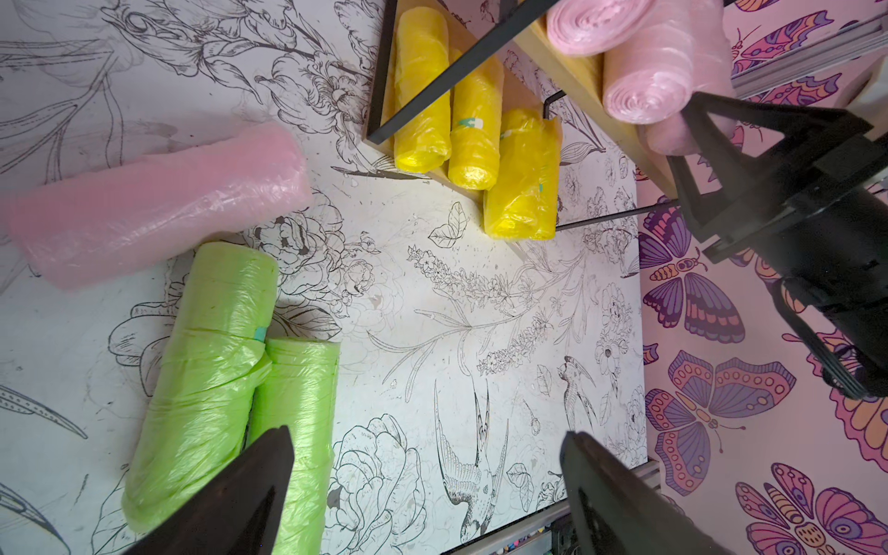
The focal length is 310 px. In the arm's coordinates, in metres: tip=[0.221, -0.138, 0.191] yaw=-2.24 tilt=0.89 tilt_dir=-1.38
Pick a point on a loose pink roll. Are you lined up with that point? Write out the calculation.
Loose pink roll: at (154, 202)
Spot straight below the gripper: (297, 384)
Error right in the picture ≈ -0.079 m
Error up in the picture ≈ 0.097 m
Picture right, in the arm's axes = (cos(yaw), sin(yaw)) = (cos(-2.24), sin(-2.24)) = (-0.620, -0.784)
Picture up, in the arm's axes = (-sin(yaw), cos(yaw)) = (0.784, -0.620)
Move = error right × picture right + error up × picture up = -0.079 × (-0.620, -0.784) + 0.097 × (0.784, -0.620) = (0.125, 0.002) m
Target = tip + move = (0.221, -0.138) + (0.125, 0.002) = (0.346, -0.136) m
Distance to move = √(0.125² + 0.002²) = 0.125 m
Lined up (within 0.02 m)? 0.125 ≥ 0.02, so no
